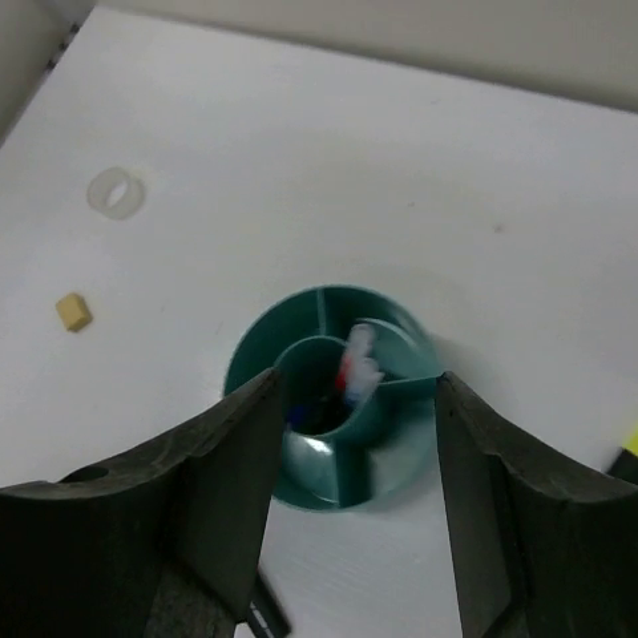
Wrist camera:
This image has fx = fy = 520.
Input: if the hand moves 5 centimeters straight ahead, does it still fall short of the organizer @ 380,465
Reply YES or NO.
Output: YES.
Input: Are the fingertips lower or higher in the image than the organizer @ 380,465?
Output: In the image, the fingertips appear higher than the organizer @ 380,465.
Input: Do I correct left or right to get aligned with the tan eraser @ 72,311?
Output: The answer is left.
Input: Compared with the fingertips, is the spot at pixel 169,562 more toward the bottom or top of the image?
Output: The spot at pixel 169,562 is closer to the bottom edge than the fingertips.
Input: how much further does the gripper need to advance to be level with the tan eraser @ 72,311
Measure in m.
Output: Around 0.232 meters forward.
